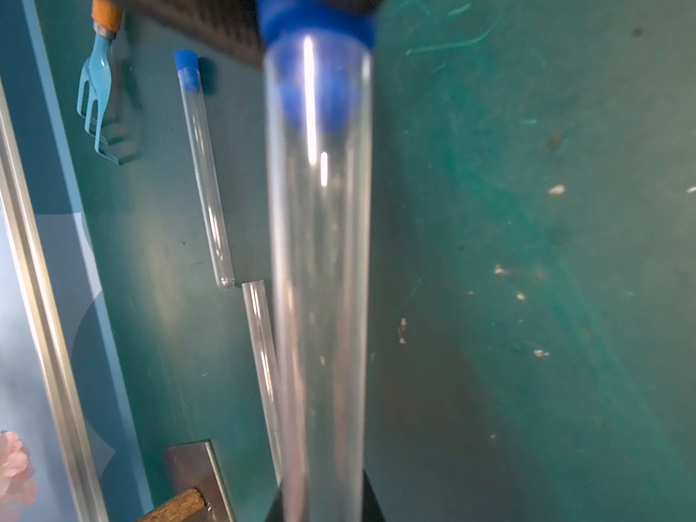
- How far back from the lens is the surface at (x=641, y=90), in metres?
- 0.107m
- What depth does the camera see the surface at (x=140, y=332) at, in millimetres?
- 373mm
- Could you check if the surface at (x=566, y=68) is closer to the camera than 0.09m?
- No
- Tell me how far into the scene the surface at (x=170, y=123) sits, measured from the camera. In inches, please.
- 10.7in
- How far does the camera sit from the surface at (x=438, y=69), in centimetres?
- 14.0cm
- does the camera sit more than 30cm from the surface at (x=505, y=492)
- No
